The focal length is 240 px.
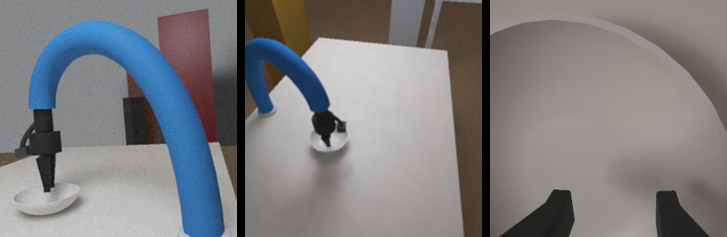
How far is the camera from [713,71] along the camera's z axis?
0.396ft

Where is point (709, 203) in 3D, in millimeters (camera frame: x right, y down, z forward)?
(48, 42, 107)

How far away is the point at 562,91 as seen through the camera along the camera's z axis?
130 mm

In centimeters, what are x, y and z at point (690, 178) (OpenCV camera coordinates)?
(4.1, 3.1, 11.7)

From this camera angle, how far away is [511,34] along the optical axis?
97mm

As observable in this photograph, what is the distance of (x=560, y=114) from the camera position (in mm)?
135

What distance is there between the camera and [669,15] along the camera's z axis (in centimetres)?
11.8

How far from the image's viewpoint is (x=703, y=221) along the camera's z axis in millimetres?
109

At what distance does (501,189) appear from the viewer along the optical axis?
5.83 inches

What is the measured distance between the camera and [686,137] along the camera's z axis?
110mm

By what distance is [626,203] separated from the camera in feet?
0.462
